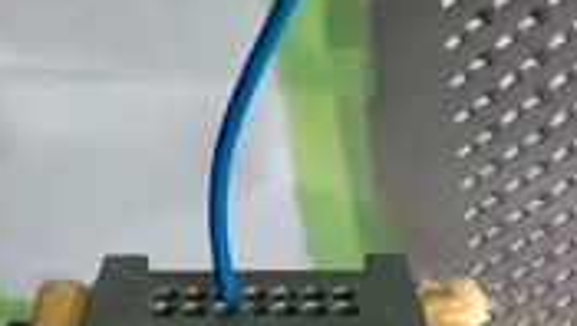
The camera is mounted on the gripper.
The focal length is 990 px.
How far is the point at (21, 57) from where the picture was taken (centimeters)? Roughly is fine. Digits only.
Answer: 50
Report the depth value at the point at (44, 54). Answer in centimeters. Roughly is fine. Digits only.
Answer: 49
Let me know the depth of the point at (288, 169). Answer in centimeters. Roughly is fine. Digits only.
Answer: 49
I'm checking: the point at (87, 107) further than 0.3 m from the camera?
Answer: yep
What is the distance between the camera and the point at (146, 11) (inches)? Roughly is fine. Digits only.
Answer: 18
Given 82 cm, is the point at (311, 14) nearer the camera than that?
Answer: yep
